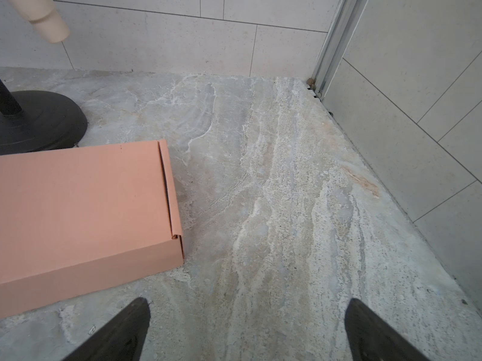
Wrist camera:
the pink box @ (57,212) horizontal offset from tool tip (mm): left: 125
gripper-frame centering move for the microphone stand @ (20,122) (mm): left: 231, up: 56
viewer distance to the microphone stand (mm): 214
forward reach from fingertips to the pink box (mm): 60
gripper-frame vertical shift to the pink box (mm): up: 15
